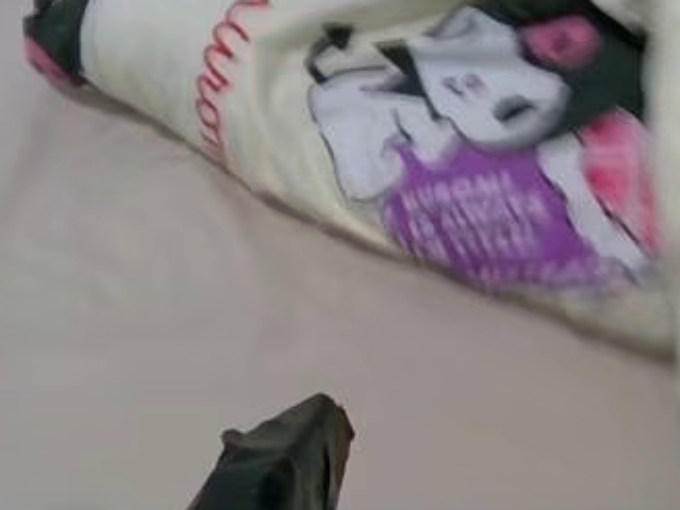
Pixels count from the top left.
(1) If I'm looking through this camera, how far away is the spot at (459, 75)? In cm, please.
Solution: 44.9 cm
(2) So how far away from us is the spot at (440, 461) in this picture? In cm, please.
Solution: 38.8 cm
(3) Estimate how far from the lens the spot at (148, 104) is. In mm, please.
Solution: 576 mm
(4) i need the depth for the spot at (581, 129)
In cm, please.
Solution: 39.9 cm
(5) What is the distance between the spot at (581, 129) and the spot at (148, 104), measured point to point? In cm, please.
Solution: 29.8 cm
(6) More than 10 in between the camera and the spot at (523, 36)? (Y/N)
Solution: Y
